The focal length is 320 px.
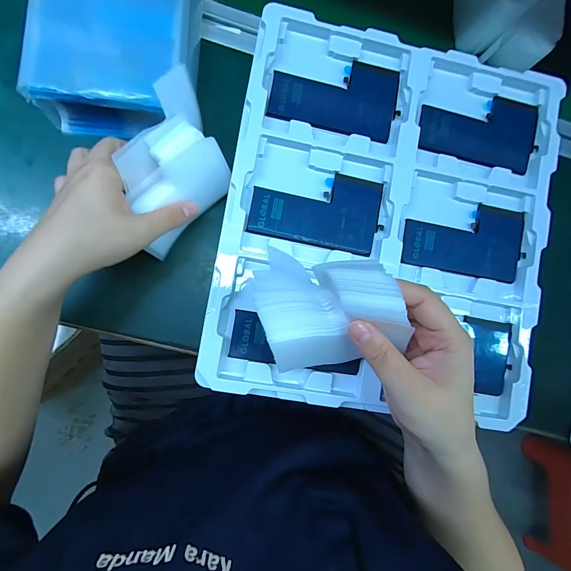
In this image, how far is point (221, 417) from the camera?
36.6 centimetres

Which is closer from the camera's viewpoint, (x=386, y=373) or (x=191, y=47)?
(x=386, y=373)

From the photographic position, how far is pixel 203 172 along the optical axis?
267 mm

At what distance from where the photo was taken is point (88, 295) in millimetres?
293

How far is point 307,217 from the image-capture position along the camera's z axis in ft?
0.892

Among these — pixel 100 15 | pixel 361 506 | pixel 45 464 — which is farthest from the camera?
pixel 45 464

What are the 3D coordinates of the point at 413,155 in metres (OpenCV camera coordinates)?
(0.111, -0.112, 0.279)

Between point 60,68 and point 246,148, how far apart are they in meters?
0.165

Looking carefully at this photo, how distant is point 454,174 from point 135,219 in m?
0.269

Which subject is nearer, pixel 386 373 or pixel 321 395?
pixel 386 373

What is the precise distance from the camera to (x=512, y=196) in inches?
11.76

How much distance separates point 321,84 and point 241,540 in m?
0.342

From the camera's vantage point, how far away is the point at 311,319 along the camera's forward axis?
0.220 m

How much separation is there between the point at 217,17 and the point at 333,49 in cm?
13.8

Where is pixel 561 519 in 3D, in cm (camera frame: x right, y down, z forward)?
(81.2, 68.9, 94.5)

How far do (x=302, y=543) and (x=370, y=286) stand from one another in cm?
15.9

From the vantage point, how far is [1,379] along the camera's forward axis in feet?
0.727

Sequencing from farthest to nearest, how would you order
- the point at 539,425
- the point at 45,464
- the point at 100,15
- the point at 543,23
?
the point at 45,464 > the point at 539,425 > the point at 543,23 > the point at 100,15

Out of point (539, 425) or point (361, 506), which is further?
point (539, 425)

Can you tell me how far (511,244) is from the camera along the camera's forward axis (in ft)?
0.975

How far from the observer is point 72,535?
0.176 metres

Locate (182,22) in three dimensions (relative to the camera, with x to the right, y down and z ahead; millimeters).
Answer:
(-89, -229, 280)

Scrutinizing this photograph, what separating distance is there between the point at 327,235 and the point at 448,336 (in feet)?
0.403
